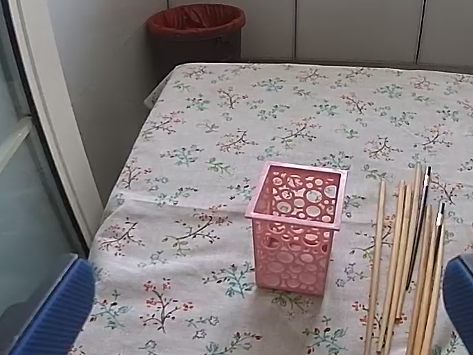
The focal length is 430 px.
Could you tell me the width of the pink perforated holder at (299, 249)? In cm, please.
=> The pink perforated holder at (299, 249) is roughly 7 cm across.
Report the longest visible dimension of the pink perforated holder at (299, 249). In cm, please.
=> Along its longest axis, the pink perforated holder at (299, 249) measures 12 cm.
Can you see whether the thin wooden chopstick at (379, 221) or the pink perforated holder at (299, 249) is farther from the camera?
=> Between the thin wooden chopstick at (379, 221) and the pink perforated holder at (299, 249), the one lying at greater depth is the thin wooden chopstick.
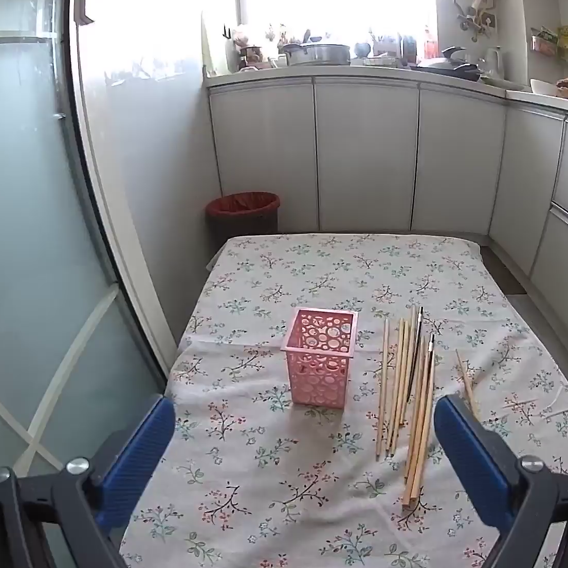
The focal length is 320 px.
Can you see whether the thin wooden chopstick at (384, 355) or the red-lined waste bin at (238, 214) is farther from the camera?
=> Between the thin wooden chopstick at (384, 355) and the red-lined waste bin at (238, 214), the one lying at greater depth is the red-lined waste bin.
